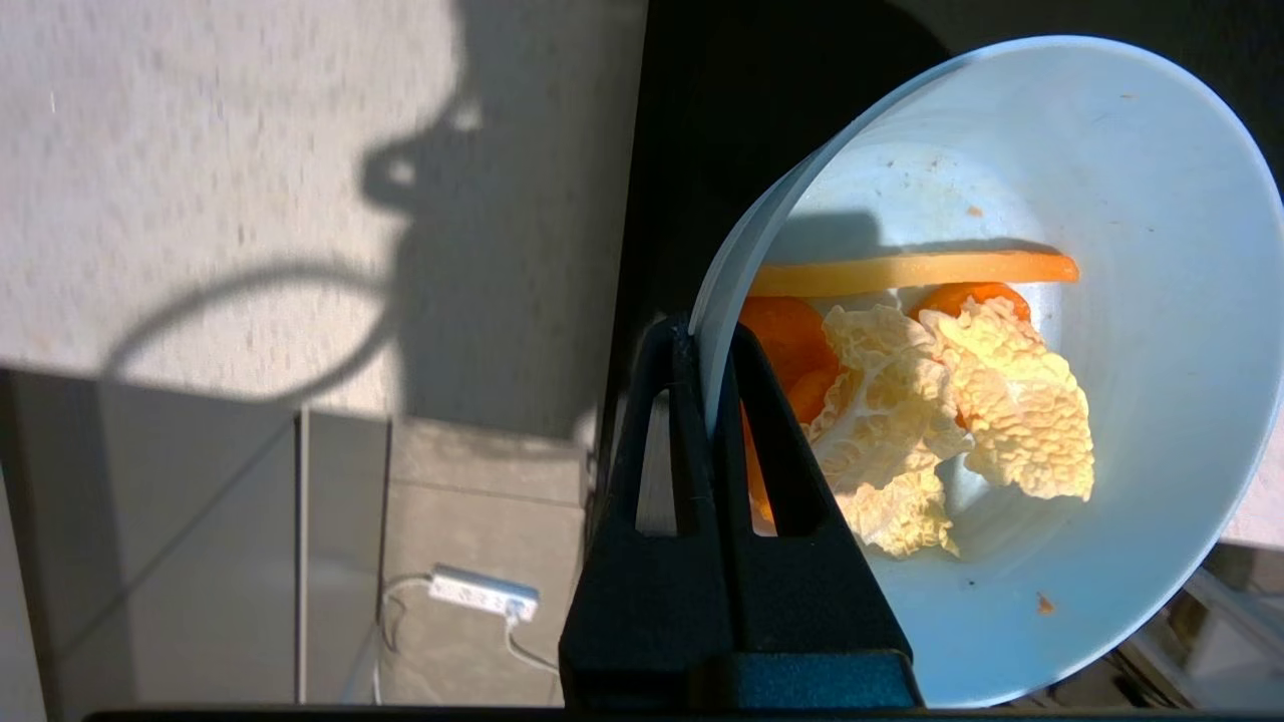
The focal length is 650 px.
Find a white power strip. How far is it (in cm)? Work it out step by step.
Location: (461, 588)
Edges: (431, 580), (536, 606)
Span in the image = sqrt((536 - 431)^2 + (606 - 580)^2) = 108 px
Real span: about 21.2 cm
Distance = focal length * real span / span in the image = 650 * 21.2 / 108 = 127.6 cm
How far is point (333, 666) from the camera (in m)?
0.956
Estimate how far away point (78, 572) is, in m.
0.370
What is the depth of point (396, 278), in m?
0.241
